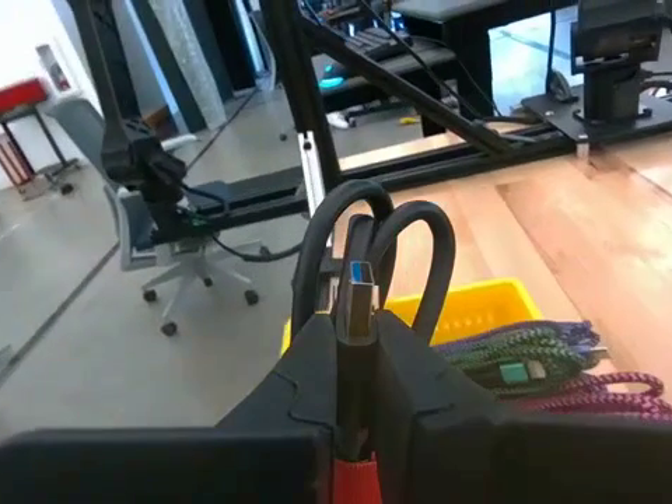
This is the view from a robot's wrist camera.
**is the silver plug at (356, 315) further away than 0.18 metres from cam**
No

